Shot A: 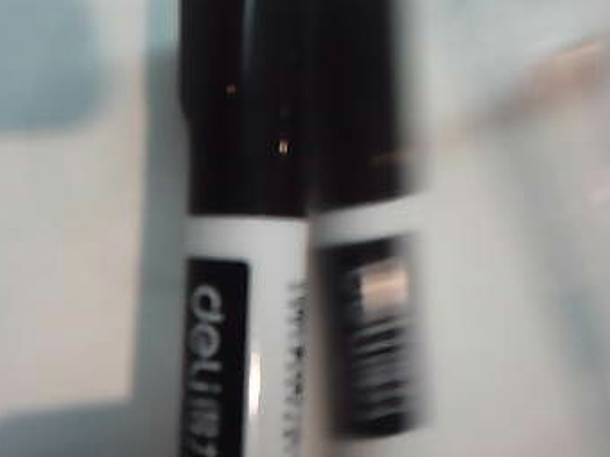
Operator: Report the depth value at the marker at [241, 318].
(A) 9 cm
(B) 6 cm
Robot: A
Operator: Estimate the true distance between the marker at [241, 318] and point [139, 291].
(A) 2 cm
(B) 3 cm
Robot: B
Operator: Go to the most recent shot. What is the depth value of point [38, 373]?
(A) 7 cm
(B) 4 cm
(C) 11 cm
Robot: C
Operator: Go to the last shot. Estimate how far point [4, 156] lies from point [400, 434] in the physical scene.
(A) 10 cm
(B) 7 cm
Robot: B
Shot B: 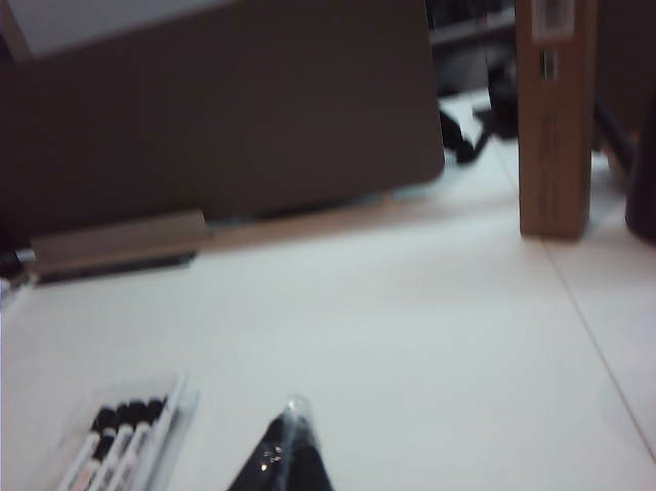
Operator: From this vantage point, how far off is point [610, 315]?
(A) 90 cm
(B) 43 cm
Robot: B
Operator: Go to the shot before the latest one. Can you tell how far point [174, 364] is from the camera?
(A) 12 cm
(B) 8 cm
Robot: A
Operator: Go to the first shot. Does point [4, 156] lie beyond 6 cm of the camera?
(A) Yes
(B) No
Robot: A
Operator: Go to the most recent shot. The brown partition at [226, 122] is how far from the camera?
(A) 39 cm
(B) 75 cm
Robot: B
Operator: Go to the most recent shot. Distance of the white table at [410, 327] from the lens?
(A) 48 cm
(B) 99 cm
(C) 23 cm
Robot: A
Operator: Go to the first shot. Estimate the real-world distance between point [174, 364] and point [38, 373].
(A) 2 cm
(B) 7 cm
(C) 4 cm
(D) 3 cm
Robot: A
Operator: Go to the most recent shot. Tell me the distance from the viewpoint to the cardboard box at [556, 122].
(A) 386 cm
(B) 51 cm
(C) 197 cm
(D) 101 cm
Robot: B
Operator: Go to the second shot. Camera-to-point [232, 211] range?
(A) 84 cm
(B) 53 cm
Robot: A
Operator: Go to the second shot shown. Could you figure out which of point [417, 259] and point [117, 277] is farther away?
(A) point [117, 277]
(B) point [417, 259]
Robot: A
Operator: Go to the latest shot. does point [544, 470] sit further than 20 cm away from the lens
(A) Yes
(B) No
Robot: A
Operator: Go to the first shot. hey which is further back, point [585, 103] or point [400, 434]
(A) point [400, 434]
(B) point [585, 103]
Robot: B
